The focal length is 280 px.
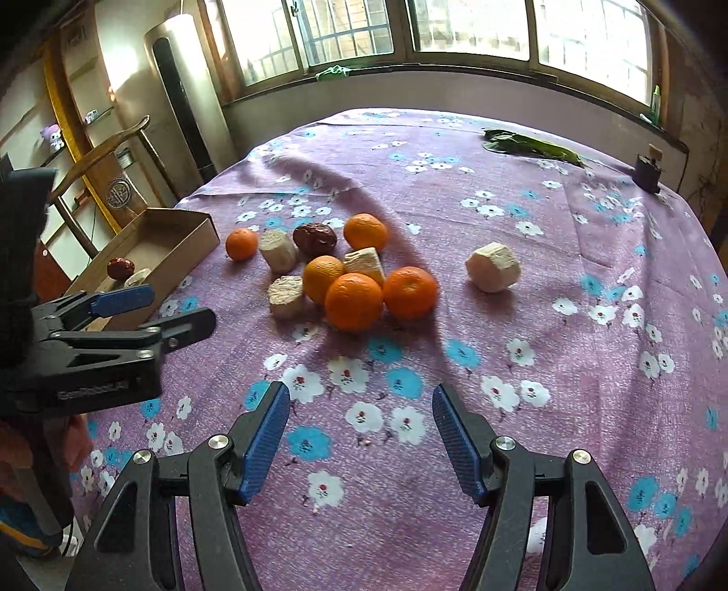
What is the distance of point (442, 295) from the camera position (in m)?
0.181

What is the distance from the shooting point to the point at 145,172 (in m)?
1.344

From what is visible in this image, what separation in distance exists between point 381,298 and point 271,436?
107 mm

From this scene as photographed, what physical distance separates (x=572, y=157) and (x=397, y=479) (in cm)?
49.5

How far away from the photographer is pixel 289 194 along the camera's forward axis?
0.327m

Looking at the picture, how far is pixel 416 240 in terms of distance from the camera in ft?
0.695

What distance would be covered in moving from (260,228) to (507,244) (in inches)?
10.09

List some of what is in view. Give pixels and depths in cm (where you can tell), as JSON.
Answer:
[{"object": "tall grey appliance", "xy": [182, 91]}, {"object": "small dark jar", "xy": [647, 169]}, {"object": "lone pale chunk", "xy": [492, 266], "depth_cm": 16.9}, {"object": "wooden chair", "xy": [103, 151]}, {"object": "green leaf", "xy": [533, 147], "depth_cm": 32.8}]

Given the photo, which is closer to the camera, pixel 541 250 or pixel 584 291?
pixel 584 291

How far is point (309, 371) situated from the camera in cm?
16.9

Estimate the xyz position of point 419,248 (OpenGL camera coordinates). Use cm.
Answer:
(4.5, 5.0, -20.6)

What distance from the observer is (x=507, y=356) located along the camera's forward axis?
154mm

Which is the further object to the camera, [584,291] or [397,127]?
[397,127]

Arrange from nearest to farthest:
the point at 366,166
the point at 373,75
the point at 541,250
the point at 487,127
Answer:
1. the point at 541,250
2. the point at 366,166
3. the point at 487,127
4. the point at 373,75

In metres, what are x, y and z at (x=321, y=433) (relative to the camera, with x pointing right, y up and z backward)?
(-0.022, -0.067, -0.145)

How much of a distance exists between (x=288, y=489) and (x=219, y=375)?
0.095 m

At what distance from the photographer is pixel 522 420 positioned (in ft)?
0.419

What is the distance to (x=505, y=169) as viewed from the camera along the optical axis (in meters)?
0.304
